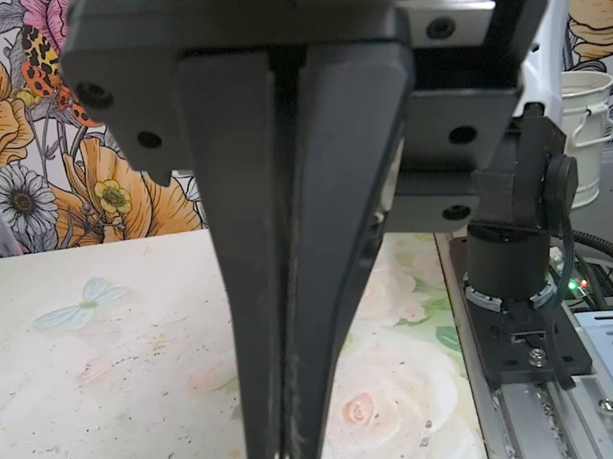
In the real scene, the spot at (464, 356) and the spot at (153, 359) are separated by 289 mm, point to point.
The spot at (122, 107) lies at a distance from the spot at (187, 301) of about 456 mm.
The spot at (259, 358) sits 88 mm from the camera.
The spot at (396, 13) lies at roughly 99 mm from the camera.
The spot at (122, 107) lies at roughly 112 mm from the camera.
